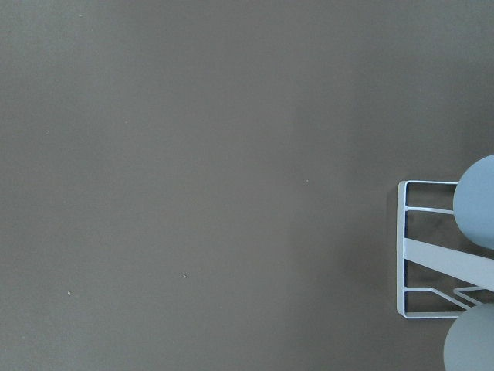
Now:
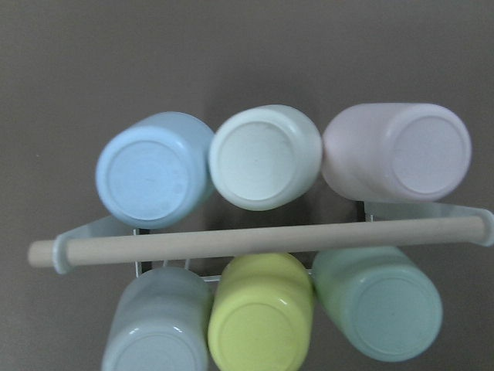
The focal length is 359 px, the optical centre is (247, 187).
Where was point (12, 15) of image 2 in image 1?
[315, 54]
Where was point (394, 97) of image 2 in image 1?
out of view
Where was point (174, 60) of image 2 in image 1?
[456, 108]
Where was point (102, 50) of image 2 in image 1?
[393, 93]
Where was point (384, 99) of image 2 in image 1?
out of view
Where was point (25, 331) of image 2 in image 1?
[296, 356]
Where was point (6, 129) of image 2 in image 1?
[299, 159]
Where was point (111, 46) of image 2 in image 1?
[401, 90]
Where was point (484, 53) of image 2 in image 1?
out of view
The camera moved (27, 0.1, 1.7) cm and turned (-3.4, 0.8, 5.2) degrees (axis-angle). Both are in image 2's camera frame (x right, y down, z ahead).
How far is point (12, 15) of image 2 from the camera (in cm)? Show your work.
Match in image 1: (315, 54)
Lens distortion: small
Corrected for the turn = (315, 54) rotated by (3.4, -0.8, -5.2) degrees = (298, 24)
Shift in x = 298 - 12 = 286 px
Pixels from centre = 298 - 247 = 51 px
Depth = (focal length * move right - pixels from centre * move ahead) / shift = (359 * 27 - 51 * 1.7) / 286 = (9693 - 86.7) / 286 = 9606.3 / 286 = 33.6 cm
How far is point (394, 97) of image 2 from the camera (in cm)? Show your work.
Match in image 1: out of view, so can't triangulate
Estimated depth ≈ 36.0 cm
